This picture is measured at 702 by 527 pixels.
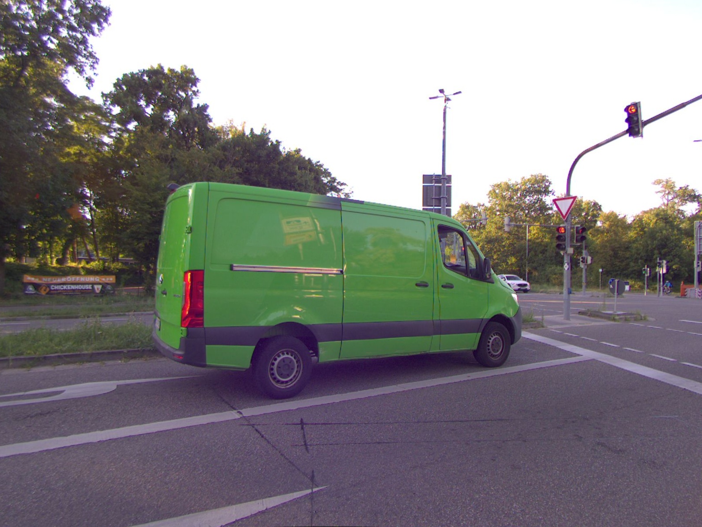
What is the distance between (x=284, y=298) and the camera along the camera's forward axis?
4890 millimetres

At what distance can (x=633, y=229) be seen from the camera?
7052 cm

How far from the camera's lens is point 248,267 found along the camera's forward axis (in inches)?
184

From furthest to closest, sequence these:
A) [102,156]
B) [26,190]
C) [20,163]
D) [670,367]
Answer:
[102,156] → [26,190] → [20,163] → [670,367]

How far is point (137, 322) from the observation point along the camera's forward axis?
8112mm

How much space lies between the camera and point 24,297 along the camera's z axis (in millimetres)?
18145

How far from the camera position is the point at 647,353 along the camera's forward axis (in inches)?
319

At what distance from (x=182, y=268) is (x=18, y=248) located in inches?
785

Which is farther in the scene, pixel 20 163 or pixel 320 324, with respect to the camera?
pixel 20 163

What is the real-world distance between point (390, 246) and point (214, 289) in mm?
2443

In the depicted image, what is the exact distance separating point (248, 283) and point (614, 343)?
8199mm

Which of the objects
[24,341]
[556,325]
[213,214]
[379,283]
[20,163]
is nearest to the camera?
[213,214]

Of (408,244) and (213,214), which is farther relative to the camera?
(408,244)

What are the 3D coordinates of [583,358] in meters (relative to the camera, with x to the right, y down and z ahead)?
(3.94, 1.55, 7.53)

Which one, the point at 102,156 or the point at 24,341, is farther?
the point at 102,156

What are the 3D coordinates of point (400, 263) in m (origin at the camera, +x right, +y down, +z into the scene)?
(0.67, 0.00, 5.91)

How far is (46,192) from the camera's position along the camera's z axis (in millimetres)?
21221

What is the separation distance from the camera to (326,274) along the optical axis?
5.20m

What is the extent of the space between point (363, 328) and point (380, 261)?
88cm

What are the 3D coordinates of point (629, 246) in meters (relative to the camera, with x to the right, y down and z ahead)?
(38.69, -2.30, 62.07)

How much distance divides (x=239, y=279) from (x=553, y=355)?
5.83 metres

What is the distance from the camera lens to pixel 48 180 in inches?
768

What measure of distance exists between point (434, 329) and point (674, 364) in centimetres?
408
